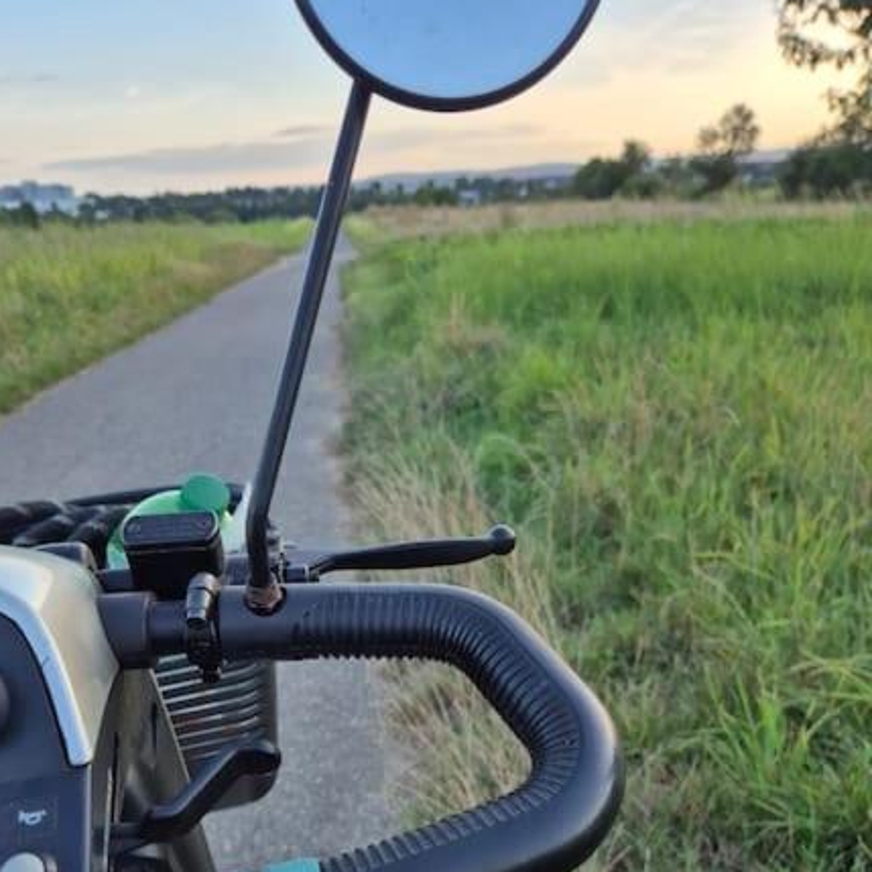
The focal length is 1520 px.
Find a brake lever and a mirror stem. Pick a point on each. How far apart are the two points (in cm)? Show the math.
Brake lever: at (411, 555), depth: about 81.7 cm
Mirror stem: at (299, 352), depth: about 69.1 cm
Offset across the image: about 10.3 cm
Depth offset = 81.7 - 69.1 = 12.6 cm
Distance = sqrt(offset across the image^2 + depth offset^2) = sqrt(10.3^2 + 12.6^2) = 16.3 cm
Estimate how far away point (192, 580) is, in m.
0.75
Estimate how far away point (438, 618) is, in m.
0.77
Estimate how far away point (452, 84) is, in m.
0.75
